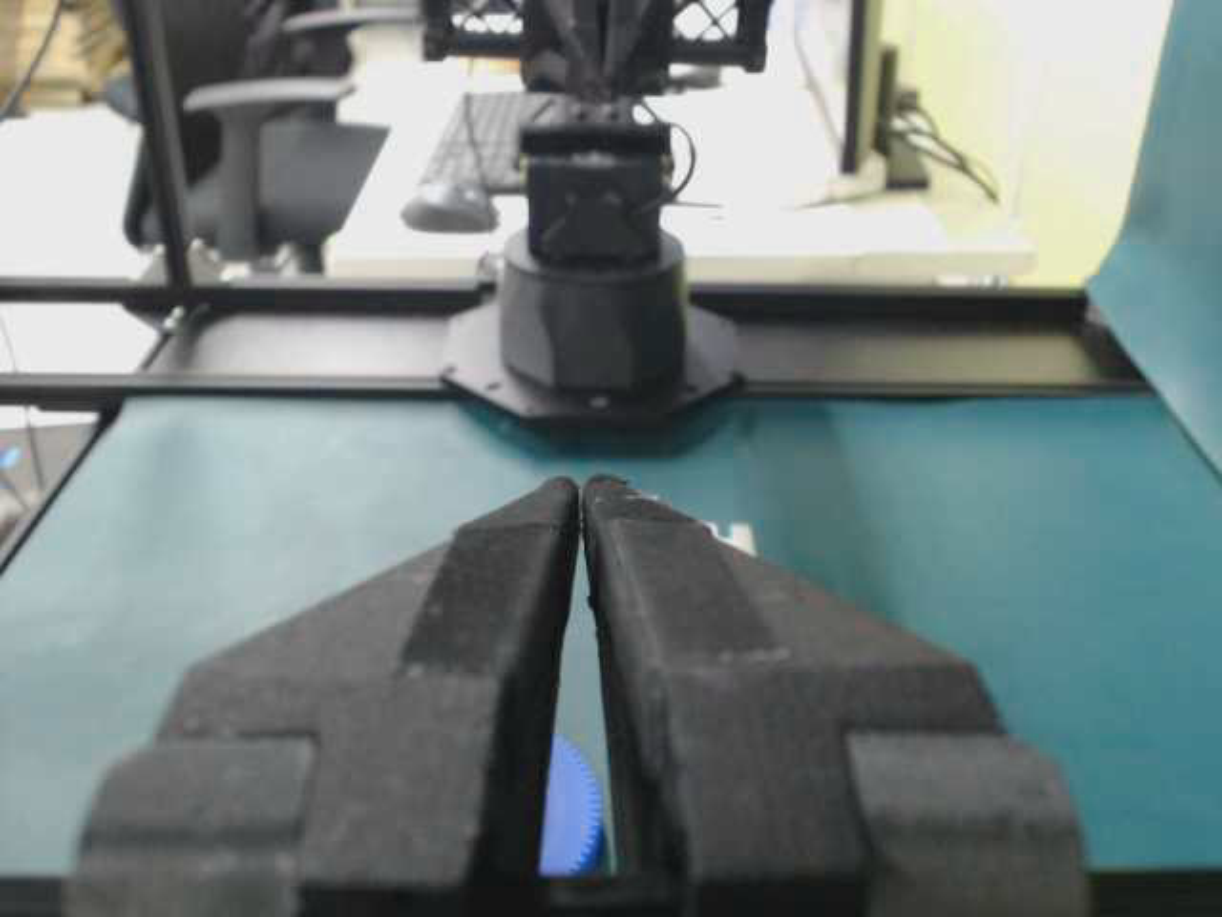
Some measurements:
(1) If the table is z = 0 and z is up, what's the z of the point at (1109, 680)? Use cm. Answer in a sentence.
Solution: It's 0.0 centimetres up.
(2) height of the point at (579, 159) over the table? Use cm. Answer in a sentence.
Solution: Its height is 18.5 centimetres.
